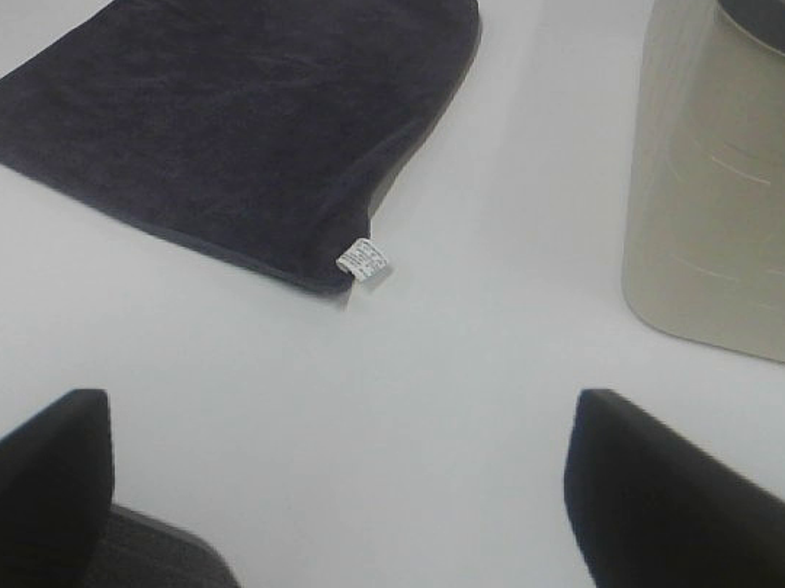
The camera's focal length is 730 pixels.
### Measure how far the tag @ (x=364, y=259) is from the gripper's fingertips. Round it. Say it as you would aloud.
Thirty-two centimetres

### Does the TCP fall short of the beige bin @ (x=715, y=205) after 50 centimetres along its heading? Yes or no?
No

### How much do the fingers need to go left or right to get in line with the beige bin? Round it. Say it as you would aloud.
Right seventeen centimetres

